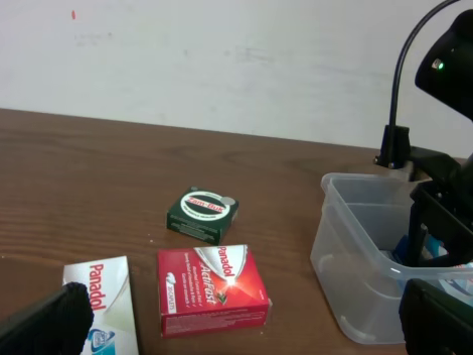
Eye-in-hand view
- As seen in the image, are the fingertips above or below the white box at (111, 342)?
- Above.
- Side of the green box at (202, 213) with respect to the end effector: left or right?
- Left.
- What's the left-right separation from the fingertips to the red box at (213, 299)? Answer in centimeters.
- 1.9 cm to the left.
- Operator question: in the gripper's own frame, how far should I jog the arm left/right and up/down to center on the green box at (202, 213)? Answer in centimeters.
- 3.9 cm to the left, 11.6 cm down.
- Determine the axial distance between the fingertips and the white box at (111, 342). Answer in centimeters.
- ~8.0 cm.
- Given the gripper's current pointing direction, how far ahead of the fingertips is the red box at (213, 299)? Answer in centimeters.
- ~12.3 cm.
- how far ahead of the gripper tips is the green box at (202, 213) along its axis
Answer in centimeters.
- ~23.8 cm.
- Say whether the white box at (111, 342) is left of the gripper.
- Yes.
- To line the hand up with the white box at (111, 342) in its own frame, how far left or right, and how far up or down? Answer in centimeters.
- 8.6 cm to the left, 12.3 cm down.
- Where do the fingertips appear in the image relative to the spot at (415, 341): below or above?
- Above.
